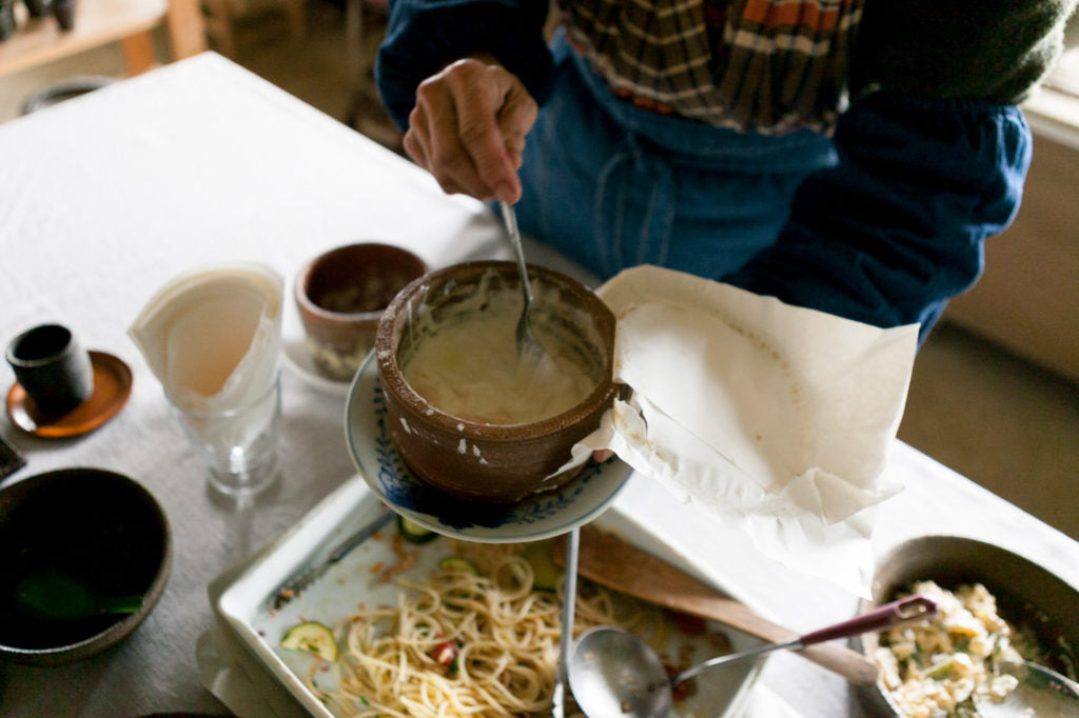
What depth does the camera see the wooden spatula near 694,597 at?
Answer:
Approximately 24.3 inches
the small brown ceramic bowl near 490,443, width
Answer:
Approximately 5.6 inches
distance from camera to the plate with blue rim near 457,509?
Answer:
Approximately 21.5 inches
